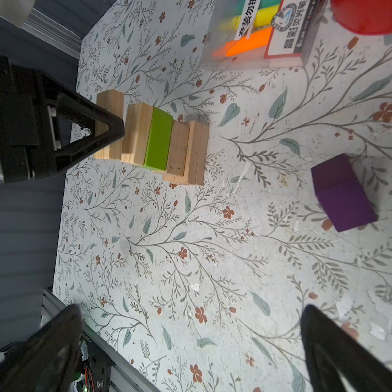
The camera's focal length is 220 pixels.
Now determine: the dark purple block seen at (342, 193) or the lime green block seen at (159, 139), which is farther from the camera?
lime green block

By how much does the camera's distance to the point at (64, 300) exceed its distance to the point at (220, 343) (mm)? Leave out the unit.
295

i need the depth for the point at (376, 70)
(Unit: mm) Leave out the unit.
181

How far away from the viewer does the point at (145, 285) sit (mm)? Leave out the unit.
347

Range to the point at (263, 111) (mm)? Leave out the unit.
244

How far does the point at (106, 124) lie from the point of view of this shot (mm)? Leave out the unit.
205

